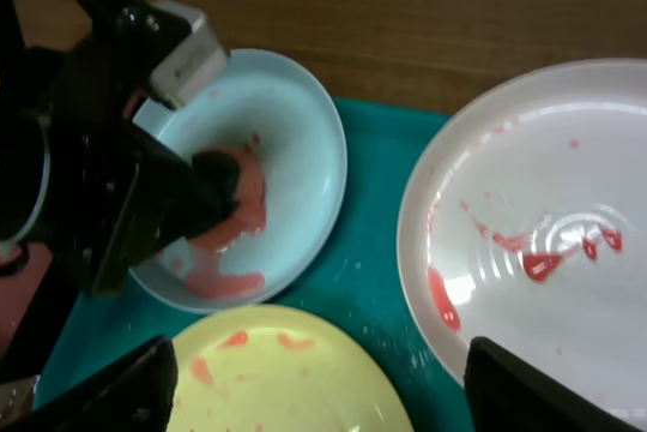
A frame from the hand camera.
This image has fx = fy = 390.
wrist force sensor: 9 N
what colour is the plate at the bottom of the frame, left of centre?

It's yellow.

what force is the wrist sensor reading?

The wrist force sensor reads 9 N.

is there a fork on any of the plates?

No, there's no fork visible on the plates.

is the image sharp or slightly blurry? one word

Blurry

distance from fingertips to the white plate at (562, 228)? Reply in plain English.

17.0 cm from the fingertips.

